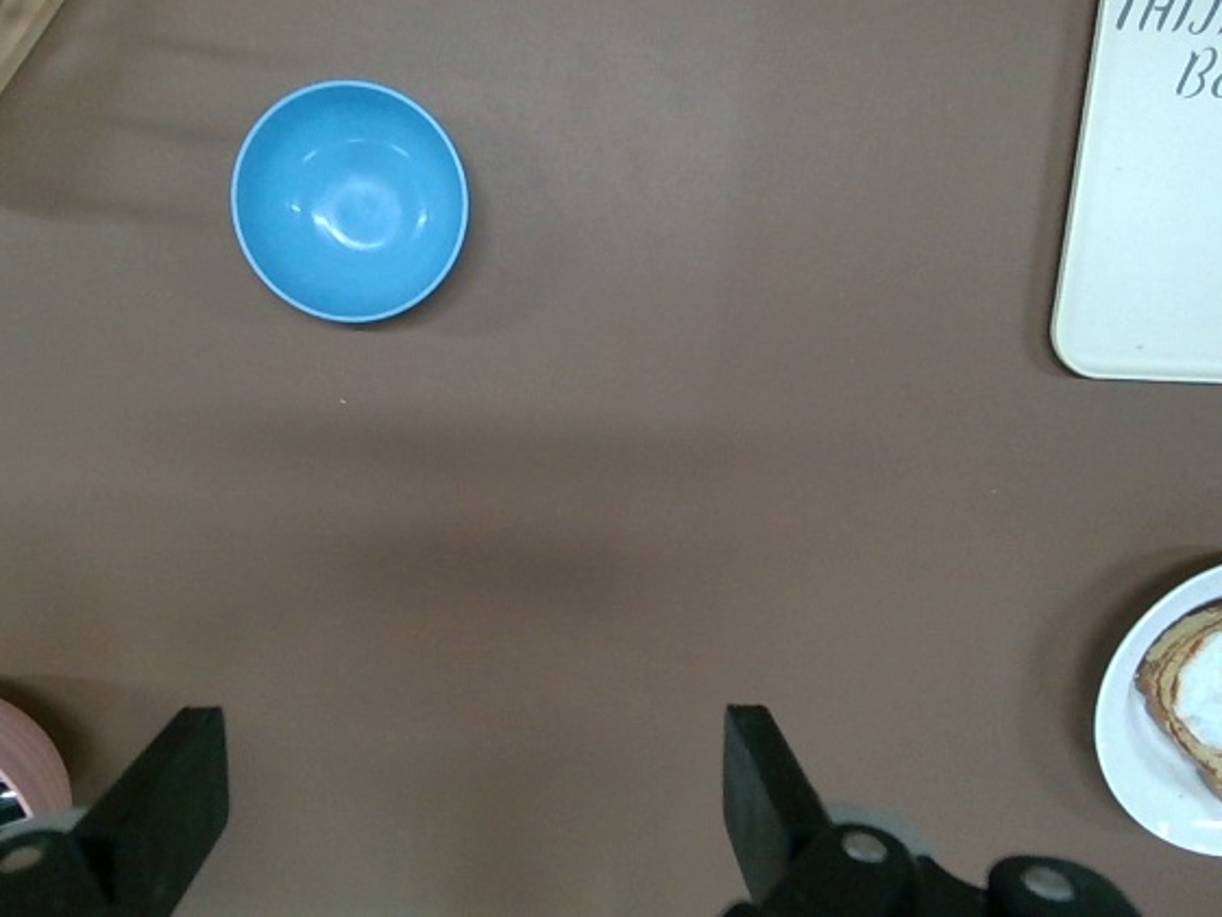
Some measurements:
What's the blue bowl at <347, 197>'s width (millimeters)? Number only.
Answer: 135
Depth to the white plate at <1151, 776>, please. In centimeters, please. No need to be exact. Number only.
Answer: 59
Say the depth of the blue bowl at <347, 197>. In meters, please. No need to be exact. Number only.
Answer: 0.52
